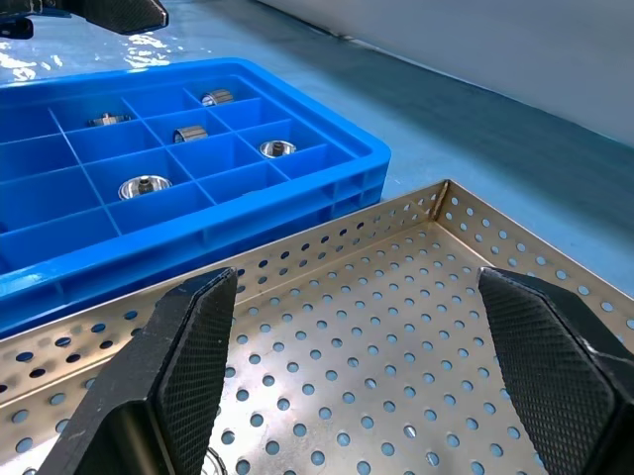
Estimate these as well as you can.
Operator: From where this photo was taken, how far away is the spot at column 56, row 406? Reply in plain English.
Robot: The camera sees the spot at column 56, row 406 at a depth of 0.169m.
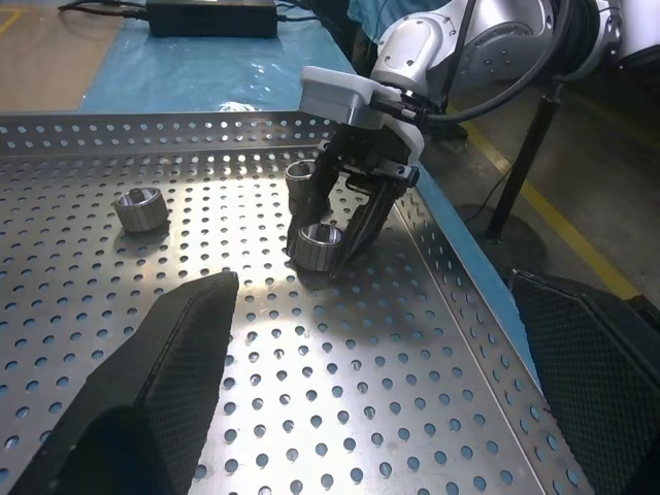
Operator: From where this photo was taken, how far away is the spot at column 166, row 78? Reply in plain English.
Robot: The camera sees the spot at column 166, row 78 at a depth of 0.495m.
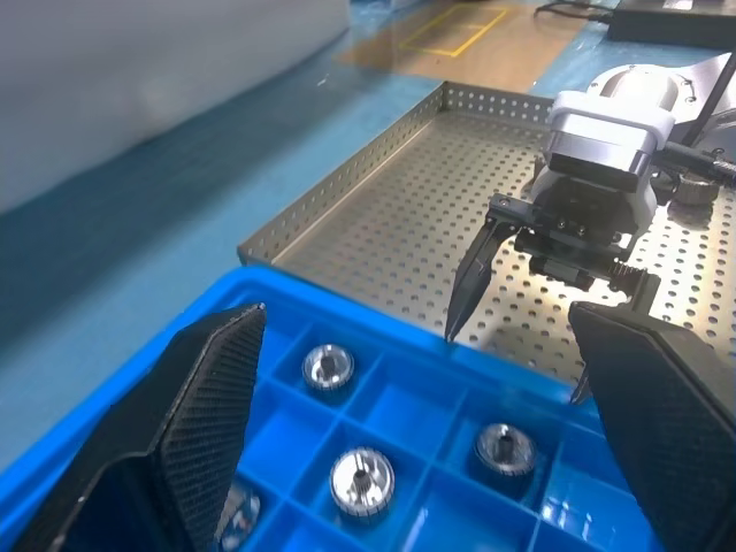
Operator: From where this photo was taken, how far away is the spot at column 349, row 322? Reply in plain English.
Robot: The camera sees the spot at column 349, row 322 at a depth of 0.291m.
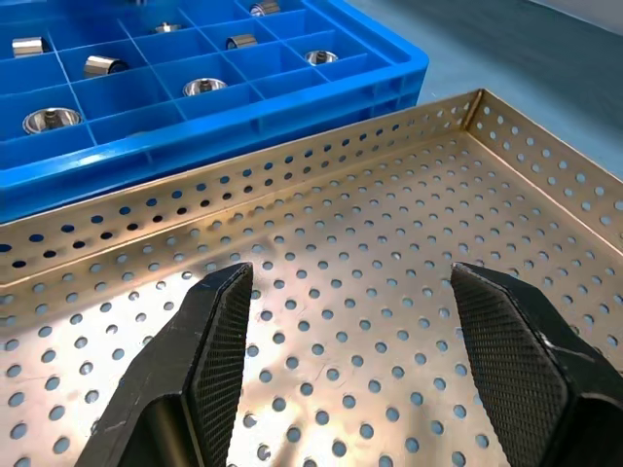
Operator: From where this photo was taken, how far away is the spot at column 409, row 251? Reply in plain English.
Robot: The camera sees the spot at column 409, row 251 at a depth of 0.240m.
